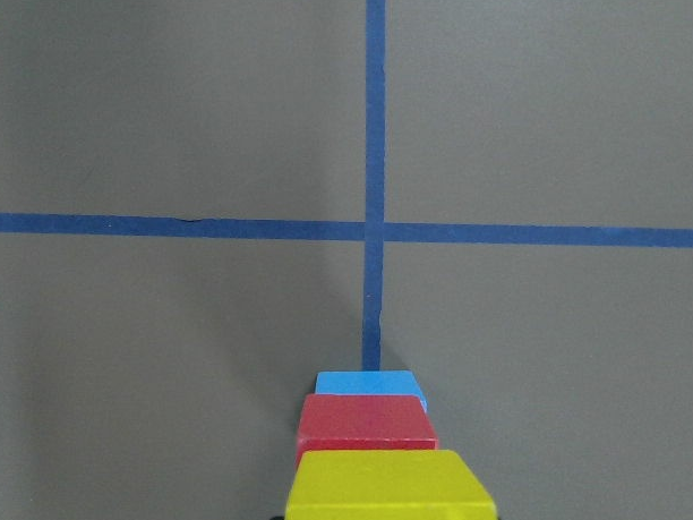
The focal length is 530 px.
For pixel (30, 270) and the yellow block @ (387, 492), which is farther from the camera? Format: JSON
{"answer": "pixel (30, 270)"}
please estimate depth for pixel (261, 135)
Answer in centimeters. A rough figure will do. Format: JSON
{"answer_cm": 27}
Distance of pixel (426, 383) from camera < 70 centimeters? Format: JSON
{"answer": true}
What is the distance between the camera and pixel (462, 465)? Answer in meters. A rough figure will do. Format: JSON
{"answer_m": 0.16}
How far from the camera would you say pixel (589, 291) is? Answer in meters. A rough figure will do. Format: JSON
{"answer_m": 0.28}
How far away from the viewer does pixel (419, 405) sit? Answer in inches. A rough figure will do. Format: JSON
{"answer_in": 8}
